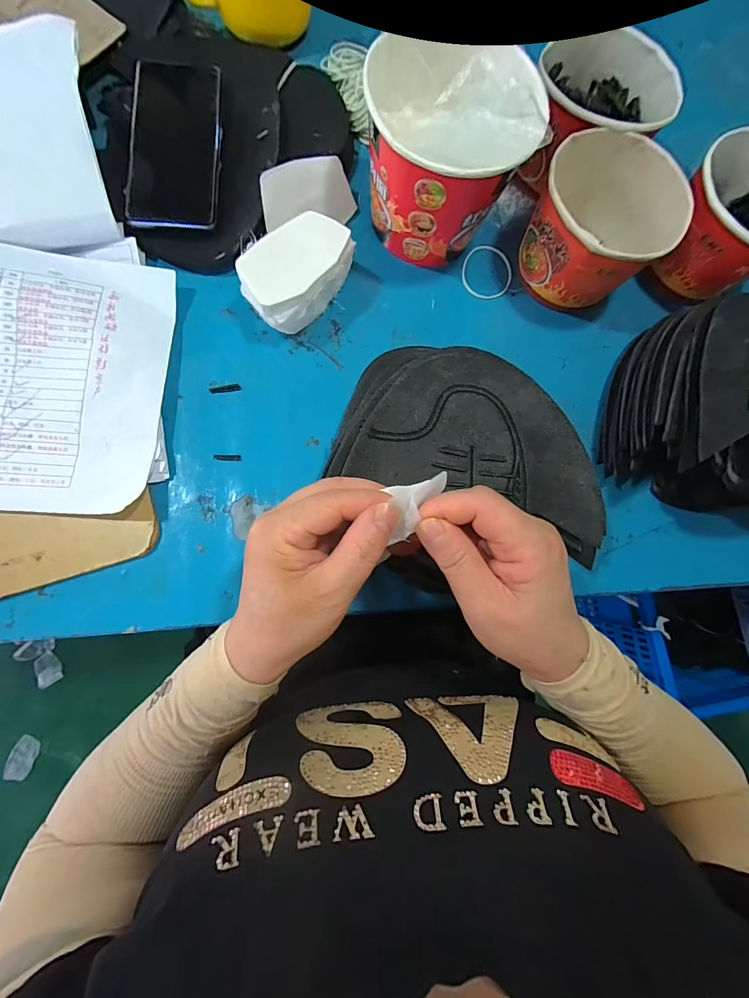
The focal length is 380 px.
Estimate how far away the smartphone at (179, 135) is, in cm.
33.2
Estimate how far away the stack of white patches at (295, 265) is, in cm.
32.2
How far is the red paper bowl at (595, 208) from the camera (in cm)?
34.0
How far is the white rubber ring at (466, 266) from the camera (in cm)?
37.3
